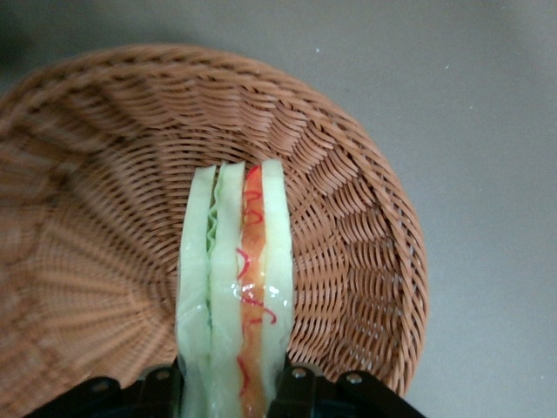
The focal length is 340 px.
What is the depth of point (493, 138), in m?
0.250
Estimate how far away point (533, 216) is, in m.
0.259
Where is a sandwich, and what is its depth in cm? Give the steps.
Location: (235, 296)
Edge pixels: (177, 288), (293, 288)
Apparent size = 293 - 177 = 116 px
Physical size ≈ 4.4 cm
Distance = focal length × physical size / apparent size = 340 × 4.4 / 116 = 12.9 cm
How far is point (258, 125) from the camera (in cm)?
20.3
